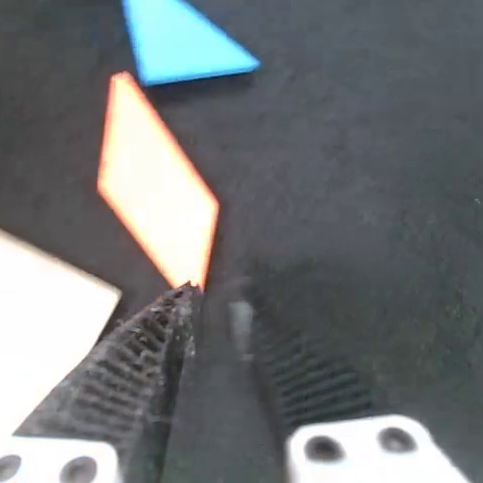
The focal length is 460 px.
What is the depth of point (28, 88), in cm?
14.0
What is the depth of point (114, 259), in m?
0.15
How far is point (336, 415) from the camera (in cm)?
8.5
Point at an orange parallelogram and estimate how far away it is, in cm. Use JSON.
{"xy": [156, 191], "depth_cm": 14.9}
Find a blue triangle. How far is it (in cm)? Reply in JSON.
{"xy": [179, 41], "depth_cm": 14.1}
